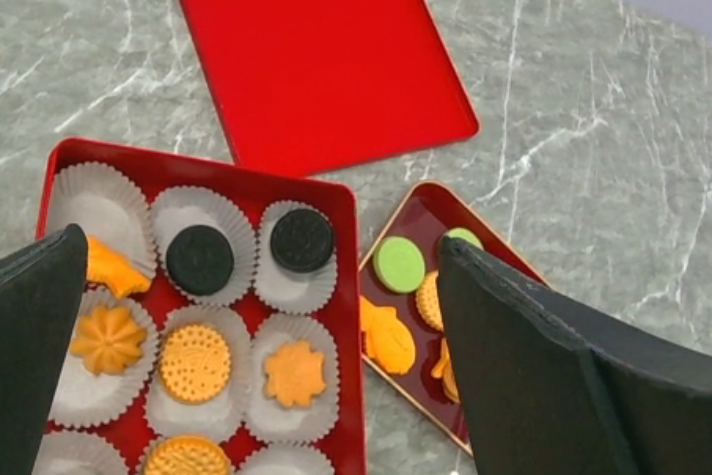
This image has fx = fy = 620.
Which direction should the gripper move sideways to give the orange round cookie at column 194, row 367 a wide berth?
A) right B) left
A
From the camera's view, does the gripper sit left or right of the small red tray at column 154, row 170?
A) right B) left
A
Picture-wise, does getting the small red tray at column 154, row 170 to the orange round cookie at column 194, row 367 require moving it down or up?
A) down B) up
A
